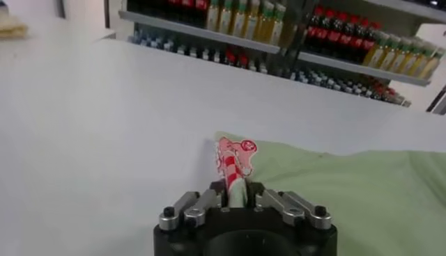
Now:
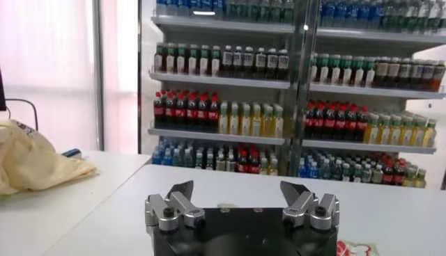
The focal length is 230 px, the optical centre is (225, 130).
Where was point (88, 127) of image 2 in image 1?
[42, 1]
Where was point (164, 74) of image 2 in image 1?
out of view
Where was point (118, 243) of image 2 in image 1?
[45, 121]
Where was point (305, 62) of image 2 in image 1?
out of view
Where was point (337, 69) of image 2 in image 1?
out of view
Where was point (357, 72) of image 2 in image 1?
out of view
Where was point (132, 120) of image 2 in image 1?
[100, 1]
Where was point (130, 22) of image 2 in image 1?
out of view
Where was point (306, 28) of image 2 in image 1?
out of view
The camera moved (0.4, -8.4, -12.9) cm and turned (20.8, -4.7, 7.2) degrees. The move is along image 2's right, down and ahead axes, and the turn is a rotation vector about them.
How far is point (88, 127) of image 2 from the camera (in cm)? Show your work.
Same point in image 1: (42, 1)
Lens distortion: small
Corrected for the turn = (42, 1) rotated by (-20.8, 4.7, -7.2) degrees = (80, 118)
Parallax in y = 118 - 127 = -9 px, too small to triangulate
Depth by eye ≈ 202.3 cm
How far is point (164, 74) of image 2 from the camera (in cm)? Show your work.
Same point in image 1: out of view, so can't triangulate
Depth by eye ≈ 139.8 cm
